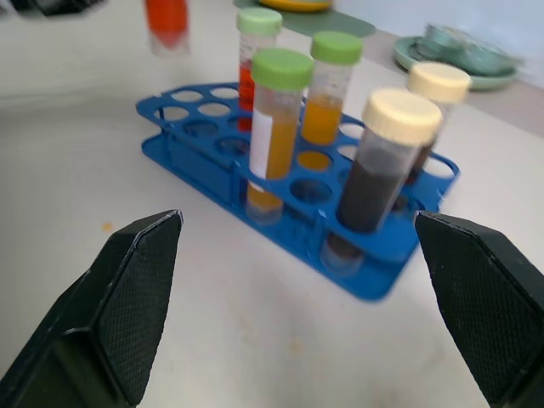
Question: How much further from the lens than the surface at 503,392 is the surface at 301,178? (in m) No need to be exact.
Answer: 0.16

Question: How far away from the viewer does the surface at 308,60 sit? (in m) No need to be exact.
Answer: 0.19

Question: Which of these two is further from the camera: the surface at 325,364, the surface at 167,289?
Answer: surface at 325,364

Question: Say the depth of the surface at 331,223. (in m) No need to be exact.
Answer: 0.20

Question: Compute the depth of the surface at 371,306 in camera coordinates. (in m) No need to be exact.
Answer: 0.21

